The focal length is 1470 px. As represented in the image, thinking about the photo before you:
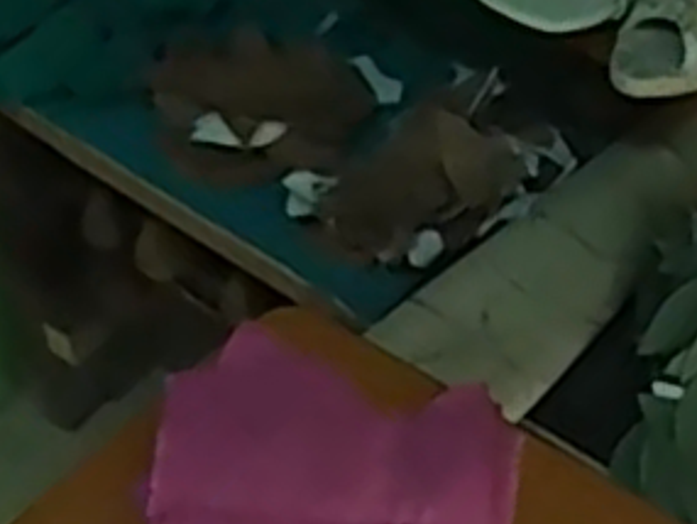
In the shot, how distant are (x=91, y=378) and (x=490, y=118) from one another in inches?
24.69

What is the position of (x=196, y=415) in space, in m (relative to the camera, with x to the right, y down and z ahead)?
(-0.092, 0.094, 0.906)

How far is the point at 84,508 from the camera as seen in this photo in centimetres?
86.6

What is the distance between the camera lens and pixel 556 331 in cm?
104.5

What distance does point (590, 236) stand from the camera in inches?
41.75

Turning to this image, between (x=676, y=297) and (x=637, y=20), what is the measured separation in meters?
0.208

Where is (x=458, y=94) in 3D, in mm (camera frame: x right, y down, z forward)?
(93, -140, 1238)

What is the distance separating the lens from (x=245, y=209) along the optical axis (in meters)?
1.177

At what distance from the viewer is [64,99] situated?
123.0cm

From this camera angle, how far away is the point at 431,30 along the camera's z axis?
130.3 cm

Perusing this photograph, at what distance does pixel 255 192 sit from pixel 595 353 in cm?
30.9

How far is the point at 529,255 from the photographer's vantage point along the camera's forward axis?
1062 mm

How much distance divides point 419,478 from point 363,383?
0.076 metres

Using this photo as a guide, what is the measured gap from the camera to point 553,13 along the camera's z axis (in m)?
0.951

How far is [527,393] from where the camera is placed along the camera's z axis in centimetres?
103.4

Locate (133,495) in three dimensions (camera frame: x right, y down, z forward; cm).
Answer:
(-12.6, 13.7, 87.3)
